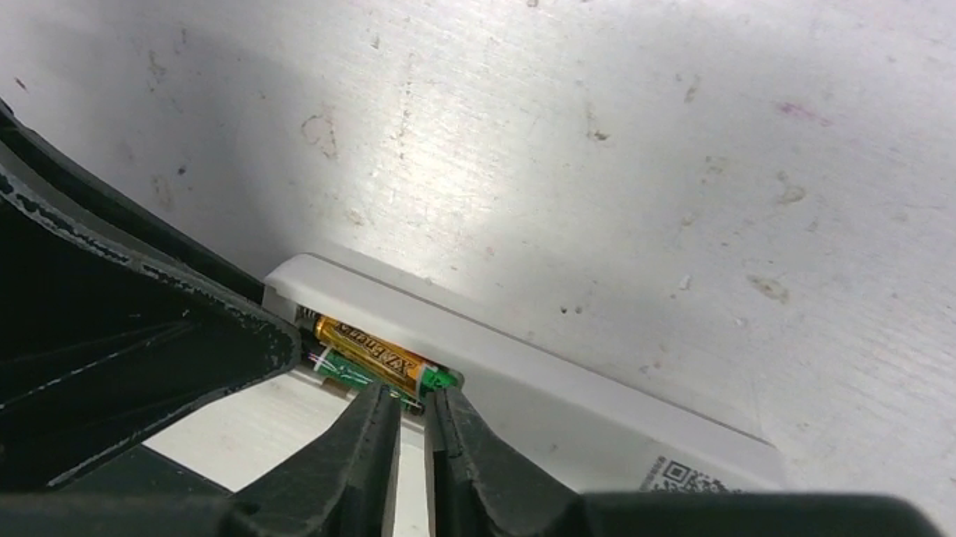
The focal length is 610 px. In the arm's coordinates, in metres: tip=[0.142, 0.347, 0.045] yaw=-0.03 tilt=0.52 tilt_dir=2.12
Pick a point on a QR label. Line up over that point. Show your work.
QR label: pixel (671, 476)
Going straight down, the gripper lands at: (423, 370)
Gap right in the picture ≈ 0.065 m
Gap up in the picture ≈ -0.020 m
Picture right, in the arm's axes = (cos(yaw), sin(yaw)) = (cos(-0.03), sin(-0.03)) = (1.000, -0.030)
Picture up, in the arm's axes = (-sin(yaw), cos(yaw)) = (0.030, 1.000)
Move = gap right · picture right + gap up · picture up = 0.065 · (1.000, -0.030) + (-0.020) · (0.030, 1.000) = (0.064, -0.022) m
Target = tip + move = (0.142, 0.347) + (0.064, -0.022) = (0.206, 0.325) m
Distance to move = √(0.064² + (-0.022)²) = 0.068 m
Already lined up (within 0.02 m)? 0.068 ≥ 0.02, so no
